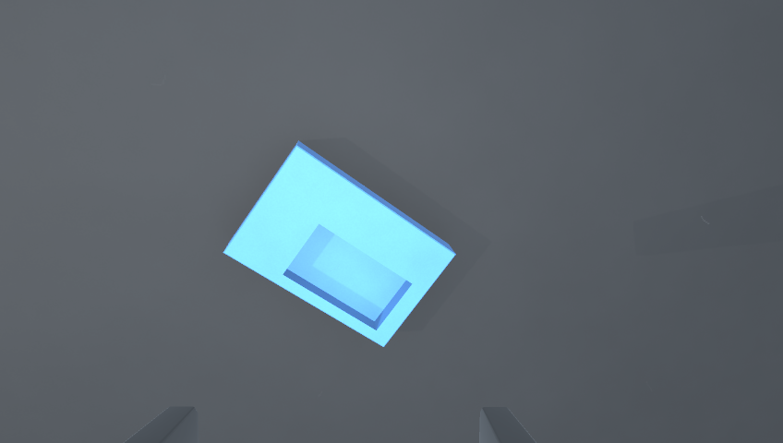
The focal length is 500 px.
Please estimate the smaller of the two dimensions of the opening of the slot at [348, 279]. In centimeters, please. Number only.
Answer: 3
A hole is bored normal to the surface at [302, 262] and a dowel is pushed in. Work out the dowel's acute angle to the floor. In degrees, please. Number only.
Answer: 90
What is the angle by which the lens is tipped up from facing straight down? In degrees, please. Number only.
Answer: 18
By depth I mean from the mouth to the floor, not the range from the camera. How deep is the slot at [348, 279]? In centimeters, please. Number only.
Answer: 1
